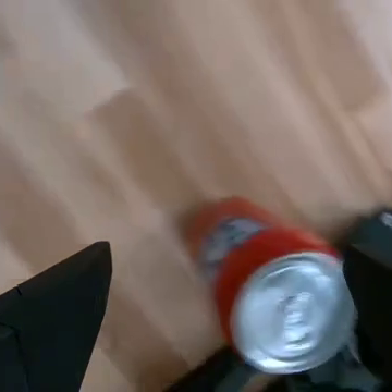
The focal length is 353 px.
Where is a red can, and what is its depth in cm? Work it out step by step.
Position in the image: (273, 284)
Edges: (215, 304), (336, 255)
Apparent size = sqrt((336 - 215)^2 + (304 - 255)^2) = 131 px
True size: about 5.7 cm
Depth = focal length * true size / apparent size = 353 * 5.7 / 131 = 15.4 cm
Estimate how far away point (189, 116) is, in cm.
25.3
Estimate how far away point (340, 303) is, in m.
0.152
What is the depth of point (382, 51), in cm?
27.0
